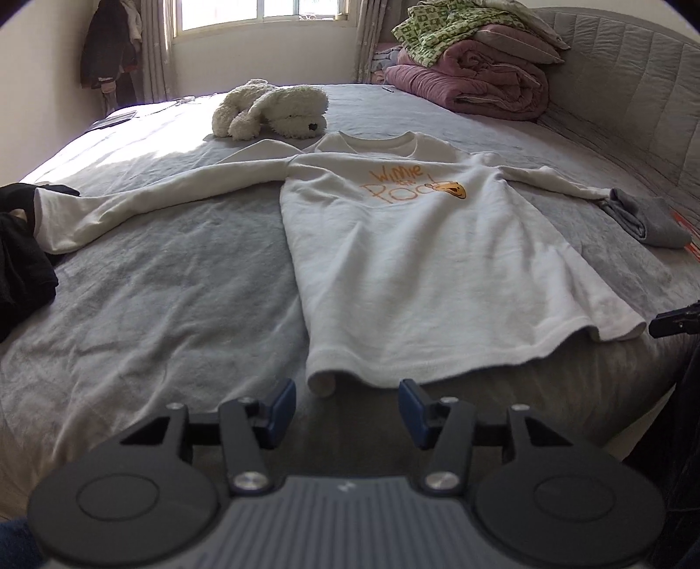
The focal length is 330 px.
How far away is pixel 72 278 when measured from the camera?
0.850 ft

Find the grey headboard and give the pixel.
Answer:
(630,110)

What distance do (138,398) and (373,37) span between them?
2697 millimetres

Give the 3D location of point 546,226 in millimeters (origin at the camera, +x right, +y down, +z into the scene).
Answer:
(263, -106, 361)

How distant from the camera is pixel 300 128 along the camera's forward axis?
1.868ft

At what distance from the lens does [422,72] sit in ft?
3.48

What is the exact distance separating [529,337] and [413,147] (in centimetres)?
42.2

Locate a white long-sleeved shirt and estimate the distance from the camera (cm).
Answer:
(420, 267), 27.6 cm

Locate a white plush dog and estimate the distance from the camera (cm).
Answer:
(274, 110), 54.4 cm

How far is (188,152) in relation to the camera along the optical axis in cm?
53.1

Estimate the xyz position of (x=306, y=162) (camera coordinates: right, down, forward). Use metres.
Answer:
(-0.051, -0.192, 0.401)

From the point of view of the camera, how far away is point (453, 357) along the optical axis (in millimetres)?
202

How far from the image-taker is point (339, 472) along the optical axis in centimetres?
16.0

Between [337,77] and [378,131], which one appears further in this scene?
[337,77]

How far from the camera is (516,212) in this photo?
1.224ft

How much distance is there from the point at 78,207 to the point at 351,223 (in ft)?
1.22

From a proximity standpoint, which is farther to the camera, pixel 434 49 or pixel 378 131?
pixel 434 49

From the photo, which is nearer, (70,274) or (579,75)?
(70,274)

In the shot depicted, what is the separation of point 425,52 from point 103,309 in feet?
4.38

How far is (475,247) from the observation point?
30.5cm
